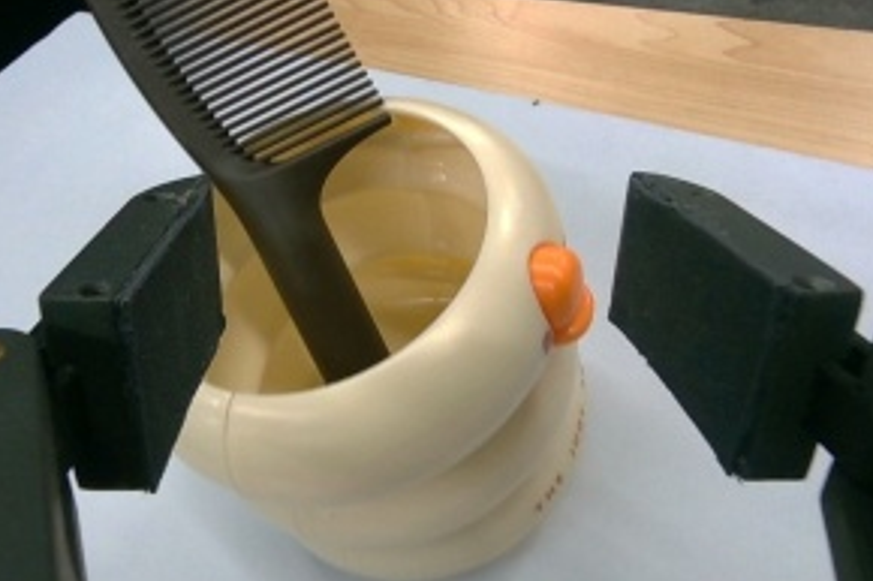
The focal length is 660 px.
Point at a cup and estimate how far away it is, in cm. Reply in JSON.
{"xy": [401, 462], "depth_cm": 11.9}
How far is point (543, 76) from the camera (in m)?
0.335
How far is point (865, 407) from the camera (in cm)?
6.9
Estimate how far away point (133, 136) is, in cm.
37.5
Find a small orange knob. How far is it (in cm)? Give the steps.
Position in the image: (561, 290)
Edges: (546, 246), (579, 336)
Span in pixels = sqrt((579 - 546)^2 + (336 - 246)^2) = 96 px
Physical span: about 2.0 cm
Distance from the camera = focal length * physical span / span in pixels = 660 * 2.0 / 96 = 13.8 cm
